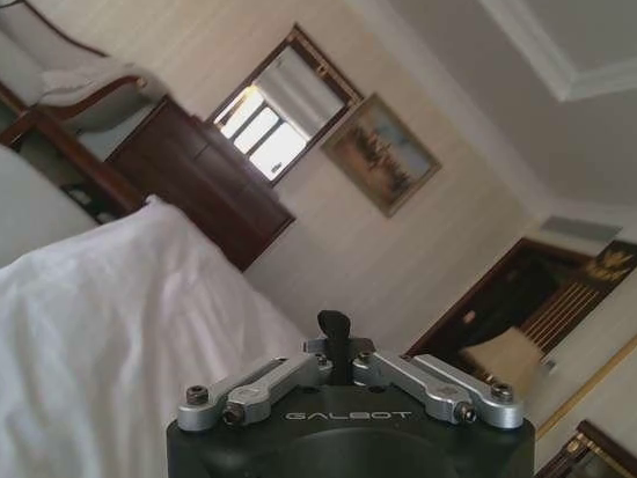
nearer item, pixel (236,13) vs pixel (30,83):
pixel (30,83)
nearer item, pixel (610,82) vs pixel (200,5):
pixel (610,82)
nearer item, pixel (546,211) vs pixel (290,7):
pixel (290,7)
